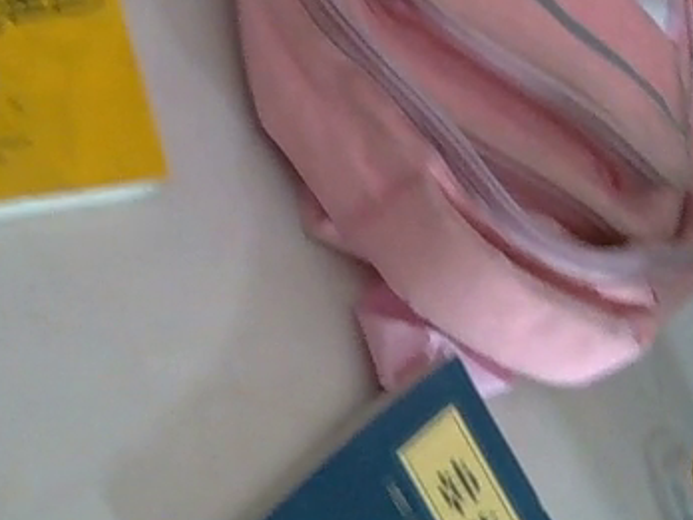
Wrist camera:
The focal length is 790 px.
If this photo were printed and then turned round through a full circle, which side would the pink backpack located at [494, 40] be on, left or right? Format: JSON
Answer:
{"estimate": "right"}
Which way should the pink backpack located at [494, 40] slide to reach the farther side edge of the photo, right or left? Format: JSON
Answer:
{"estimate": "left"}
